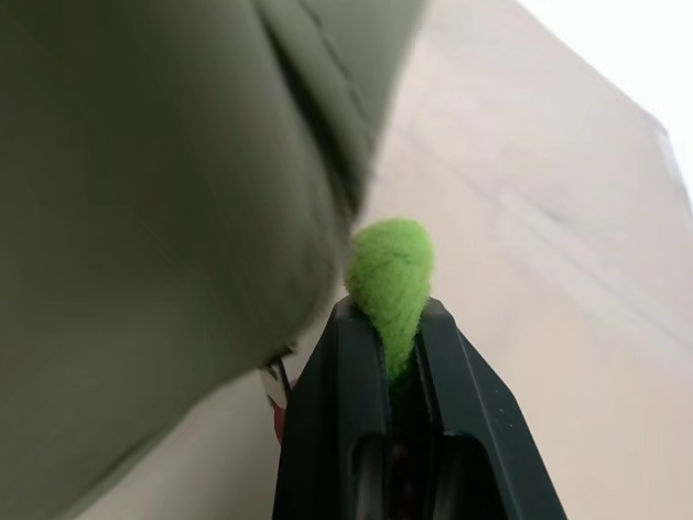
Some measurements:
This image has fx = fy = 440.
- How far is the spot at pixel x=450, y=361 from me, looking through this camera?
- about 2.7 inches
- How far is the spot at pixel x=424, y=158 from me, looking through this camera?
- about 8.9 inches
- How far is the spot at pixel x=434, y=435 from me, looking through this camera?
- about 2.4 inches
